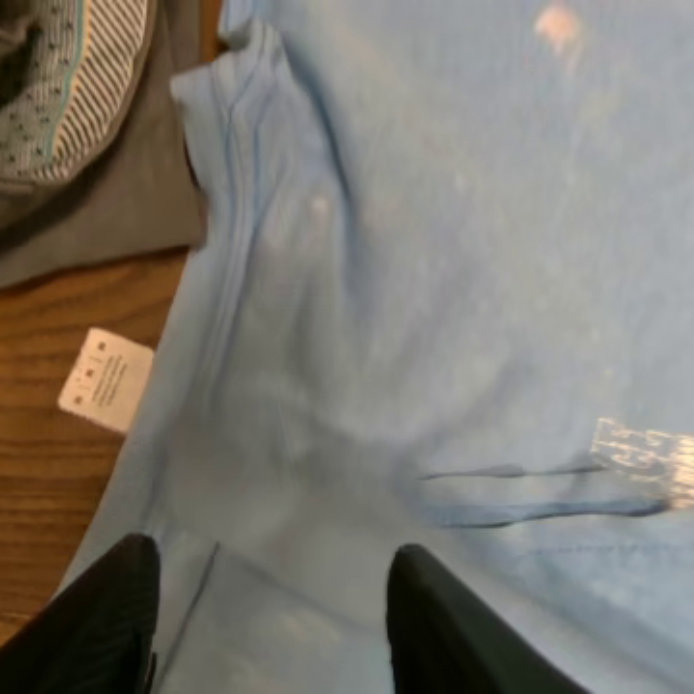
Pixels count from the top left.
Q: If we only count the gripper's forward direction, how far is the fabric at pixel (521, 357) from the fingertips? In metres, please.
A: ~0.099 metres
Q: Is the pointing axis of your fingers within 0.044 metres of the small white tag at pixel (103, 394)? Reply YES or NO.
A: NO
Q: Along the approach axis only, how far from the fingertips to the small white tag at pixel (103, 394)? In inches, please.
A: ~3.7 inches
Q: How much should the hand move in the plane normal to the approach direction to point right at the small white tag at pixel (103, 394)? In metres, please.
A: left 0.053 metres, down 0.024 metres
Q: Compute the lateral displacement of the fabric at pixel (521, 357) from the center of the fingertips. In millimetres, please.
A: right 75 millimetres
